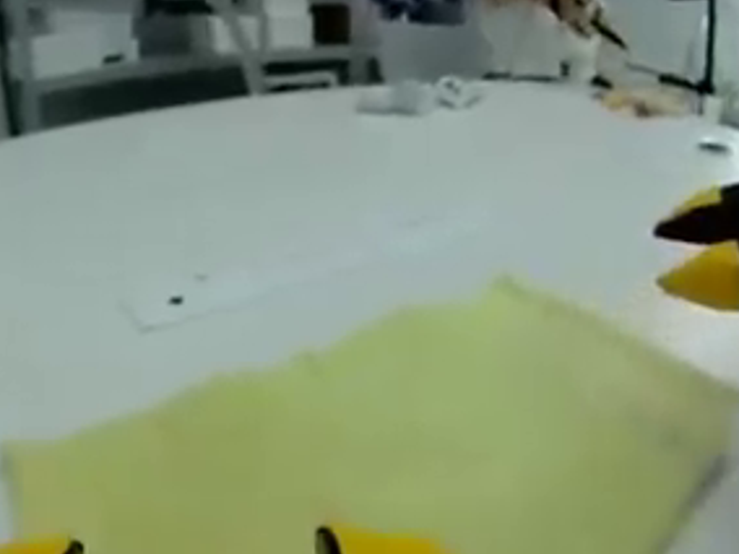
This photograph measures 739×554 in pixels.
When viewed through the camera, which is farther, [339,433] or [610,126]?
[610,126]

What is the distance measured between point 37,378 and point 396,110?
79.9 cm

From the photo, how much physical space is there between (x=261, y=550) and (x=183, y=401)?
0.325 feet

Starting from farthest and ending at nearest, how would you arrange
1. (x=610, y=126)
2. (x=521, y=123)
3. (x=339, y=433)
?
1. (x=610, y=126)
2. (x=521, y=123)
3. (x=339, y=433)

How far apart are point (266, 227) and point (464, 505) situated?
12.28 inches

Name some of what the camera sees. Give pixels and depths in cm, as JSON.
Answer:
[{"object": "yellow garment", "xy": [394, 518], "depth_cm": 21.7}]

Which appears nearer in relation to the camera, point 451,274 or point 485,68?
point 451,274

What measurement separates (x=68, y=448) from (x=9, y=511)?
4.4 centimetres

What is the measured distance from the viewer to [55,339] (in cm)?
29.7

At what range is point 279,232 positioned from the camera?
461mm

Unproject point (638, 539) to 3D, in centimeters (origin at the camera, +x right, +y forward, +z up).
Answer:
(13.3, 21.3, -11.4)

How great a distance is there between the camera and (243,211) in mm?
495

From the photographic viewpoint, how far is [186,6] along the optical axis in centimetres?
238.2

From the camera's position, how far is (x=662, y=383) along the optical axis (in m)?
0.313

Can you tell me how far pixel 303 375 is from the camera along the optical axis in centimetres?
29.5

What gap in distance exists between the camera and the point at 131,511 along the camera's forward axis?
198 millimetres

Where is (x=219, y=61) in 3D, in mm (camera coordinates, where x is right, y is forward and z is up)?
(-534, 1956, 833)

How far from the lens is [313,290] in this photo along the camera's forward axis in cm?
38.4
